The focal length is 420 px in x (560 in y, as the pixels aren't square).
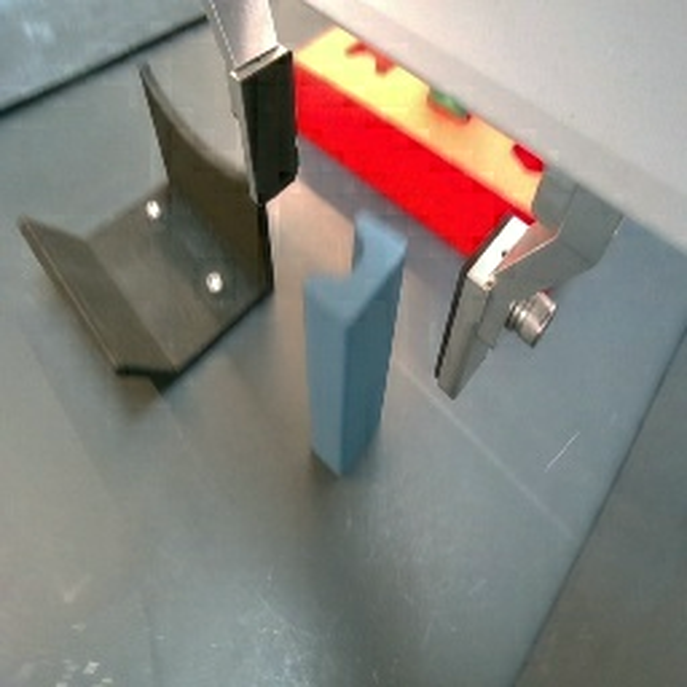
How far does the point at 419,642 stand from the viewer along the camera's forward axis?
0.625ft

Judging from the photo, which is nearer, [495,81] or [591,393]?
[495,81]

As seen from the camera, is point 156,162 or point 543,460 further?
point 156,162

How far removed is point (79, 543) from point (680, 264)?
409mm

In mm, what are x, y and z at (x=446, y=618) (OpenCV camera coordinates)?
(52, 97, 195)

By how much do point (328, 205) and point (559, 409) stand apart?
0.634 feet

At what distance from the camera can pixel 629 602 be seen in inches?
6.82

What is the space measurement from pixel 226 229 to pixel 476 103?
23.0cm

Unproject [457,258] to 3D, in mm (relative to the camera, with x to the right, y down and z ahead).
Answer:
(88, -46, 301)

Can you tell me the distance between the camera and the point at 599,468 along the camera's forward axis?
0.231m

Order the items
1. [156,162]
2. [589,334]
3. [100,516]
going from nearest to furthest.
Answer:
[100,516]
[589,334]
[156,162]

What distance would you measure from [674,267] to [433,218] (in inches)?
6.96

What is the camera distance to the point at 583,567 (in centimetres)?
19.6

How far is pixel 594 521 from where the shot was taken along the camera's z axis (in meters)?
0.217

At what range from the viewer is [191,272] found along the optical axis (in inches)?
11.10

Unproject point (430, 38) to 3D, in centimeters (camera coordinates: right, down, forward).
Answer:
(1.8, -4.2, 7.7)

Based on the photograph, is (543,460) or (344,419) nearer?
(344,419)

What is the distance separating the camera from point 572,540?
0.212 meters

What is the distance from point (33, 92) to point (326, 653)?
43.6 centimetres

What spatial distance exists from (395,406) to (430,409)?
0.067 ft

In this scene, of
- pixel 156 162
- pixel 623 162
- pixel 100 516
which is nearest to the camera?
pixel 623 162

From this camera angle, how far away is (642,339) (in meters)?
0.271

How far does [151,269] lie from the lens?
0.928 ft
